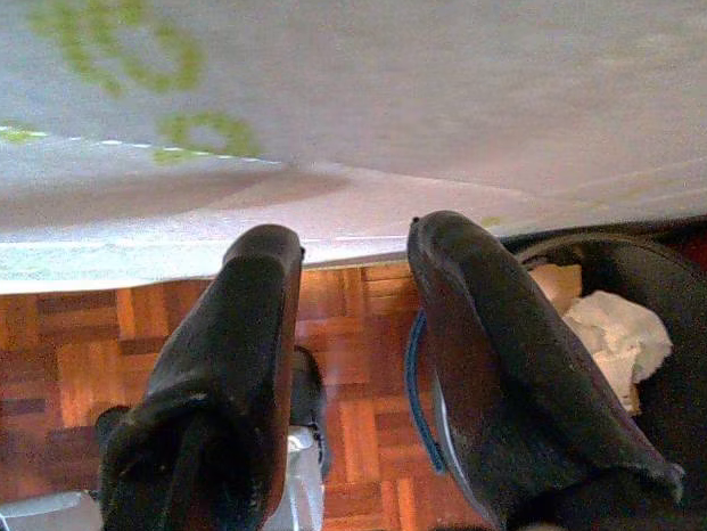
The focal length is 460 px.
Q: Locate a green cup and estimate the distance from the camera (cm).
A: I don't see the green cup anywhere in the frame.
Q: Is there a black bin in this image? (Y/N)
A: Y
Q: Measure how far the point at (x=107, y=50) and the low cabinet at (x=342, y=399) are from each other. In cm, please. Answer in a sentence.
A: No low cabinet in view, so I can't say.
